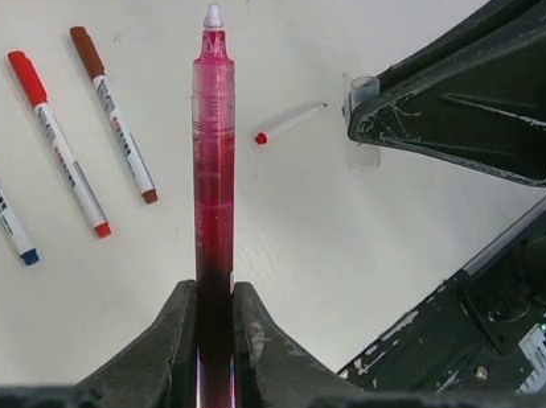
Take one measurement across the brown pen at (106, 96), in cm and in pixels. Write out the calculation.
Real size ≈ 14.1 cm
Endpoints: (76, 26), (153, 202)
Size in the image = √((153 − 76)² + (202 − 26)²) = 192 px
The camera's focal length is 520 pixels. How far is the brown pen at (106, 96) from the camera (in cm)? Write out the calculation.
Depth = focal length × real size / size in the image = 520 × 14.1 / 192 = 38.2 cm
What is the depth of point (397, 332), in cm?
41.9
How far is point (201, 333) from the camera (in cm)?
13.3
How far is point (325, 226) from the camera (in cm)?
42.3
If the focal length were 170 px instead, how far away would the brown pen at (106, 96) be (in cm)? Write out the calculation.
Depth = focal length × real size / size in the image = 170 × 14.1 / 192 = 12.5 cm
